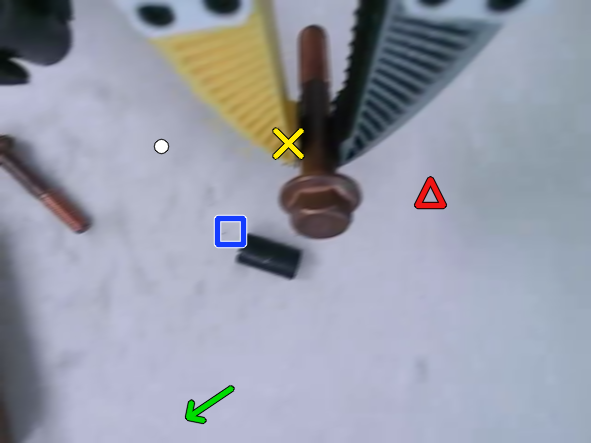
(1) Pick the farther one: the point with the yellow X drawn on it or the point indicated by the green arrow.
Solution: point indicated by the green arrow
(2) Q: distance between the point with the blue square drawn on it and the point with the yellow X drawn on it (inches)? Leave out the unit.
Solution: 5.5
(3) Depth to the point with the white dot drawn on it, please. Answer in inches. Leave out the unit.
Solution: 9.6
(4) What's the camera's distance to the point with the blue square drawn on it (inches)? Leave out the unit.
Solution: 9.9
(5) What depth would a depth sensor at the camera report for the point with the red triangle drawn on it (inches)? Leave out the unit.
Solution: 10.0
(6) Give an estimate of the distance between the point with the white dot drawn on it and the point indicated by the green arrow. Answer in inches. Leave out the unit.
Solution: 6.6
